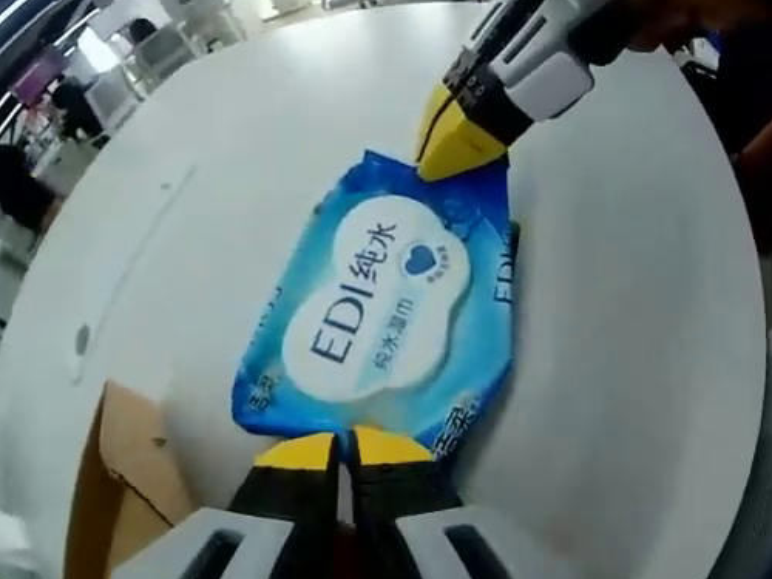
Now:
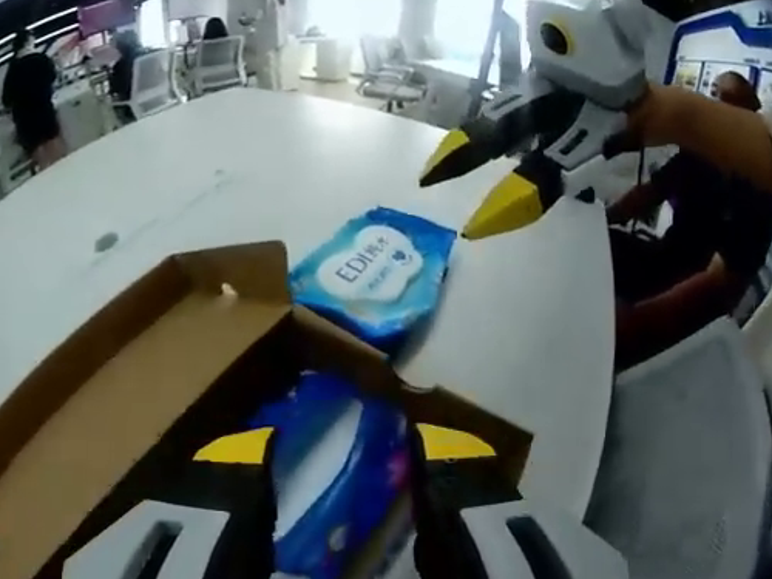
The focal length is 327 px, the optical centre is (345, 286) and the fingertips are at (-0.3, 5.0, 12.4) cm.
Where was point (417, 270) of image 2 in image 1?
[463, 283]
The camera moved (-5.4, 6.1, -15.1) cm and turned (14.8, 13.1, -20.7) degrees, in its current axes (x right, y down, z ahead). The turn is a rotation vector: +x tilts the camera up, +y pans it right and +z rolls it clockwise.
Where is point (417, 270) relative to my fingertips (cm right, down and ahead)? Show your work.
Same point in image 1: (463, 283)
Lens distortion: small
Without the rotation = (463, 283) rotated by (-14.8, -13.1, 20.7) degrees = (367, 395)
Disparity in y = 395 - 270 = 125 px
Pixels from centre = 395 - 286 = 109 px
Depth = (focal length * move down - pixels from centre * move ahead) / disparity = (327 * 6.1 - 109 * (-15.1)) / 125 = (1994.7 - (-1645.9)) / 125 = 3640.6 / 125 = 29.1 cm
Right of the camera = (x - centre x) * depth / focal length = (417 - 345) * 29.1 / 327 = 6.4 cm
Down from the camera = (y - centre y) * depth / focal length = (270 - 286) * 29.1 / 327 = -1.4 cm
Offset = (right, down, depth) - fingertips = (6.4, -1.4, 29.1) - (-0.3, 5.0, 12.4) = (6.7, -6.4, 16.7) cm
Would closing now pinch that exact spot? no
